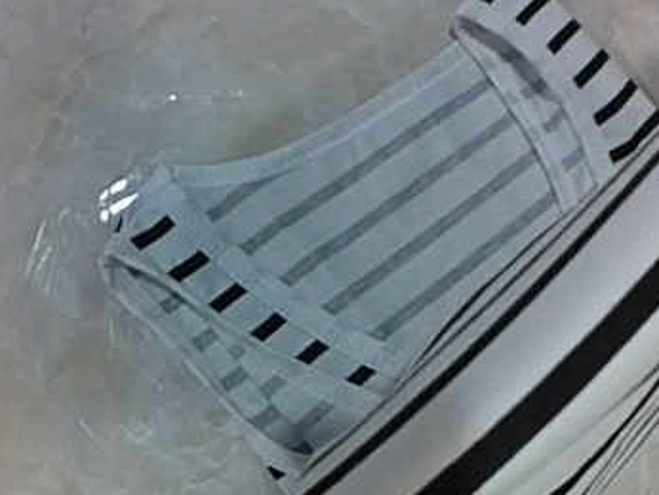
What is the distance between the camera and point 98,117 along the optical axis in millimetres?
246

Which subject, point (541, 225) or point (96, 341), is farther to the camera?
point (541, 225)

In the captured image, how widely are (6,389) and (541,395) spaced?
7.99 inches

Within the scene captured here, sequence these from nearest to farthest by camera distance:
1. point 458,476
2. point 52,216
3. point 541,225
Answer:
point 458,476
point 52,216
point 541,225

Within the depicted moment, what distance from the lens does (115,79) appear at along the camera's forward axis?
9.85 inches

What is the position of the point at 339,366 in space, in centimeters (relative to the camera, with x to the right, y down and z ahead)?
(0.4, 4.3, 23.4)

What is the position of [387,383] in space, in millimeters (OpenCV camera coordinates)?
(22, 50, 234)

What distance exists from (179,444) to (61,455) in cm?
4.5

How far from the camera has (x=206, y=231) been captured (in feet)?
0.785

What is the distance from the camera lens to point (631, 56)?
0.929 ft

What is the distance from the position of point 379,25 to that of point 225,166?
0.302ft

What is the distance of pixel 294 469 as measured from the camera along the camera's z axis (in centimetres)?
22.1

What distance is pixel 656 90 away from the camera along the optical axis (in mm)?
281

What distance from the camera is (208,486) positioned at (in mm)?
220

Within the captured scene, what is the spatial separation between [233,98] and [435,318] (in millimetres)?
117

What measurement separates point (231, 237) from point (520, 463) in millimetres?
172

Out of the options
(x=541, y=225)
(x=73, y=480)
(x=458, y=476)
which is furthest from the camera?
(x=541, y=225)

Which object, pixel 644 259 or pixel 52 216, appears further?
pixel 52 216

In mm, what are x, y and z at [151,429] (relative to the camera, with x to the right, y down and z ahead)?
(-64, 65, 222)

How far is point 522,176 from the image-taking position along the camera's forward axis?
26.1 centimetres

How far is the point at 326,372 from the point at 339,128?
96mm

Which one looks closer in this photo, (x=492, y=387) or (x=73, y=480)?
(x=492, y=387)

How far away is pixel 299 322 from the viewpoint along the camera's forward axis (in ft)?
0.776
